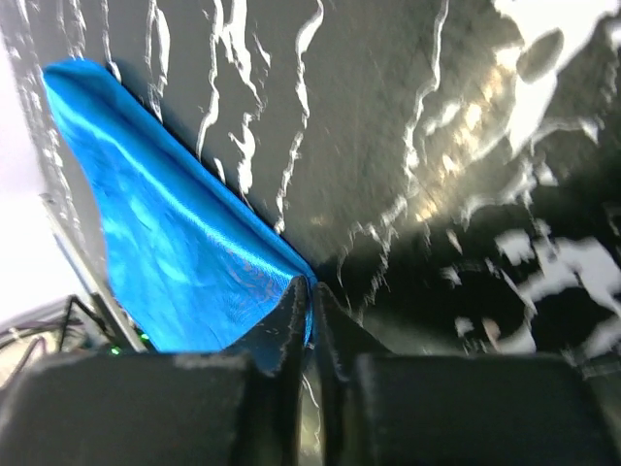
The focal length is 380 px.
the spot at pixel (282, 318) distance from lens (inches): 4
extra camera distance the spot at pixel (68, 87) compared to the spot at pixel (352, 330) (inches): 5
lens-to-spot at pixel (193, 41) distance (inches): 6
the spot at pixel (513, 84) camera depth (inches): 3
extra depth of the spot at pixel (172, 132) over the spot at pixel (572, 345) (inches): 4
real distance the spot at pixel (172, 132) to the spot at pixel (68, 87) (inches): 3
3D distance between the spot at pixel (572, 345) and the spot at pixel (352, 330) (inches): 2
